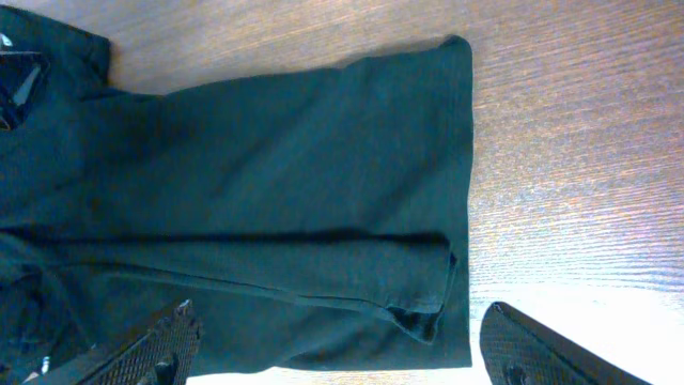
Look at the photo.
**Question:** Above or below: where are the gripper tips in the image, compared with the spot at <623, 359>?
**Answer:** above

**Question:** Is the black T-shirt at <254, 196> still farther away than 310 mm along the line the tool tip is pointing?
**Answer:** no

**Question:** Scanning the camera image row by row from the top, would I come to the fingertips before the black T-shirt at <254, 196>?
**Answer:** no

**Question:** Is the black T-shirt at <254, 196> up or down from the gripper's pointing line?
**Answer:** down

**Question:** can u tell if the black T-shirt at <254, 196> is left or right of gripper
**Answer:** left

